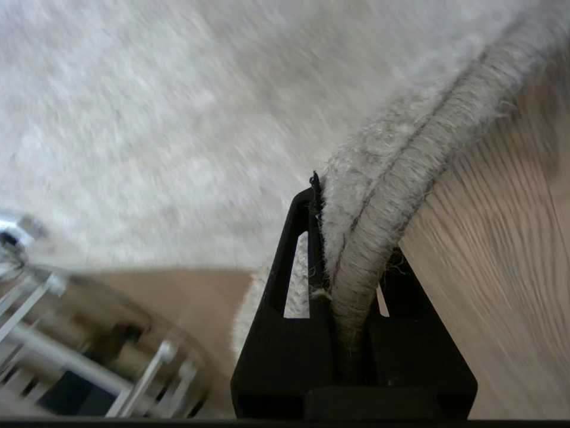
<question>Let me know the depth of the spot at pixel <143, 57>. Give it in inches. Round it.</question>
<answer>12 in</answer>
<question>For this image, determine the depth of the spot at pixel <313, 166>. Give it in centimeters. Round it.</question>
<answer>33 cm</answer>
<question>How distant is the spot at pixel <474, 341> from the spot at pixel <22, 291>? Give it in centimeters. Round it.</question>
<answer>107 cm</answer>
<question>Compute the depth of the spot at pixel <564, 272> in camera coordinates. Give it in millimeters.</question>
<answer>324 mm</answer>
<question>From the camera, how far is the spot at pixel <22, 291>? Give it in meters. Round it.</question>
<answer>1.01 m</answer>
